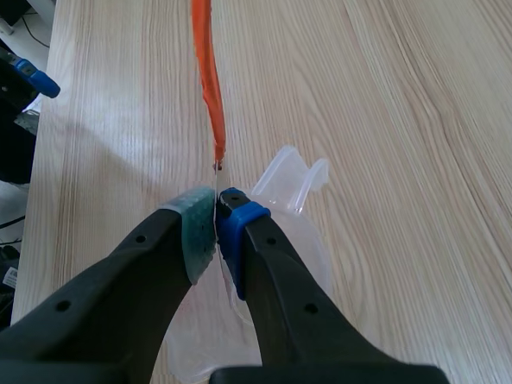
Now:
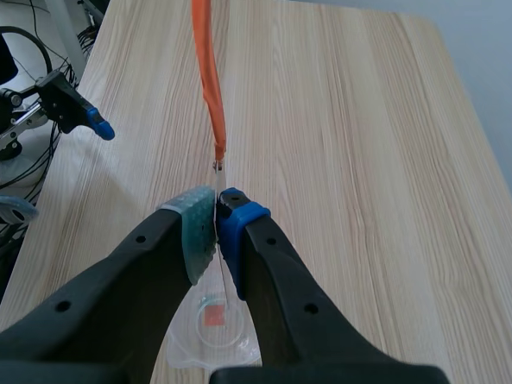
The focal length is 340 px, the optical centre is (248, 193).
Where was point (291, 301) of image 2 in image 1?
on the gripper
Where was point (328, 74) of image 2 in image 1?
out of view
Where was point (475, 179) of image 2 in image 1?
out of view
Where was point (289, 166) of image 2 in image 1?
[311, 66]
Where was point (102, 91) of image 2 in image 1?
[72, 53]
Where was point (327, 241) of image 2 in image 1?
[387, 148]
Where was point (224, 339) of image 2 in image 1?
hidden
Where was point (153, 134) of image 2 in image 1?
[135, 83]
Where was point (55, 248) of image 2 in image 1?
[54, 244]
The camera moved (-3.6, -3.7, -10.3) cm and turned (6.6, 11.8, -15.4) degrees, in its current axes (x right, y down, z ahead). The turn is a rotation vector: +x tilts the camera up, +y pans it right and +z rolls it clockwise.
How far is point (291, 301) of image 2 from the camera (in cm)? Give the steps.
In image 1: it moves with the camera, so can't triangulate
Depth: about 6.8 cm
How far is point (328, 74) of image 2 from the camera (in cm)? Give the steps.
In image 1: out of view, so can't triangulate
Depth: about 54.4 cm
